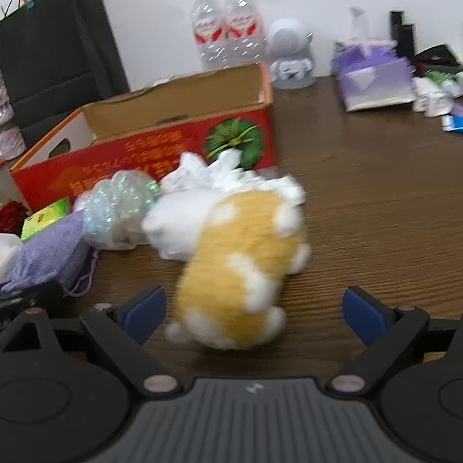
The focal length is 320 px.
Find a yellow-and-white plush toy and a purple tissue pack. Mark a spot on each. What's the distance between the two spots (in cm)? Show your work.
Yellow-and-white plush toy: pixel (251, 242), depth: about 17.5 cm
Purple tissue pack: pixel (373, 77), depth: about 37.8 cm
Difference in the image plane: about 25.3 cm
Depth difference = 37.8 - 17.5 = 20.3 cm
Straight-line distance = sqrt(difference in the image plane^2 + depth difference^2) = sqrt(25.3^2 + 20.3^2) = 32.4 cm
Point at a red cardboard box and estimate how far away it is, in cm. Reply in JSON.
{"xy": [227, 103], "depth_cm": 49.5}
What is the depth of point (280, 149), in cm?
36.5
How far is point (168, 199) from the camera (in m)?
0.23
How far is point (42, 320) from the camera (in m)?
0.07
